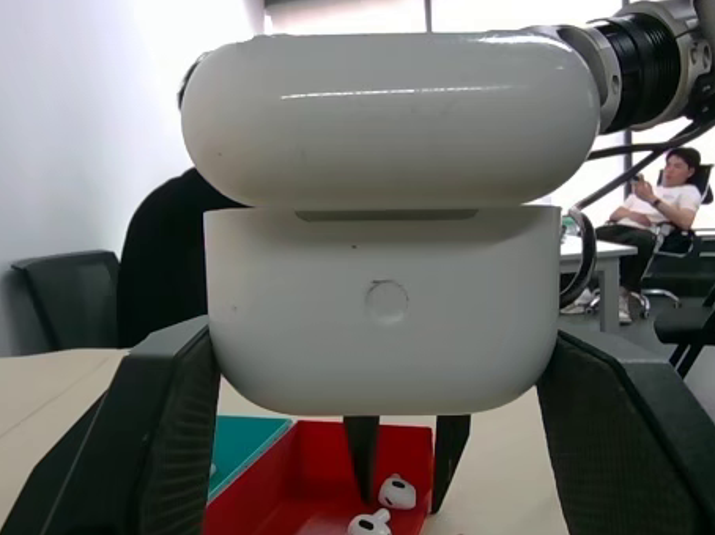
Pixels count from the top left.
The real-world length of the lid @ column 383, row 115 comes to approximately 2 in.
In camera coordinates, the lid @ column 383, row 115 has a depth of 3 in.
